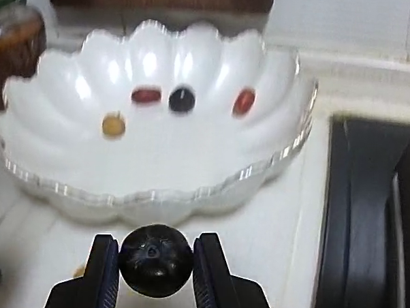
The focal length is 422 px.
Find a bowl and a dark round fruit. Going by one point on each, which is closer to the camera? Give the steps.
Bowl: pixel (74, 85), depth: about 44.7 cm
Dark round fruit: pixel (153, 260), depth: about 11.6 cm
Depths: 11.6 < 44.7
Answer: dark round fruit
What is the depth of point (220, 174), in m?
0.348
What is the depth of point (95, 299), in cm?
8.8
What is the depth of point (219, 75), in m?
0.451
